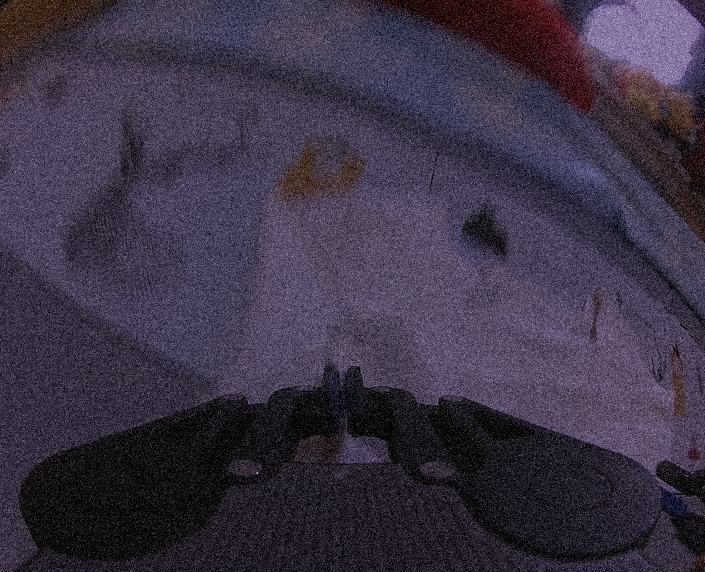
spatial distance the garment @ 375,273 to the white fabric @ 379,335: 5 centimetres
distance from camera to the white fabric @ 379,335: 20 centimetres
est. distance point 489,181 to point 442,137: 8 centimetres
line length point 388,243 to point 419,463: 19 centimetres
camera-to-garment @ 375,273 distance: 23 centimetres
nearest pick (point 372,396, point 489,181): Point 372,396
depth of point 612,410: 24 centimetres
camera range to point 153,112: 28 centimetres
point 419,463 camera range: 6 centimetres
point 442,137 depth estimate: 37 centimetres
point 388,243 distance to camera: 24 centimetres
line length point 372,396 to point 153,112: 36 centimetres
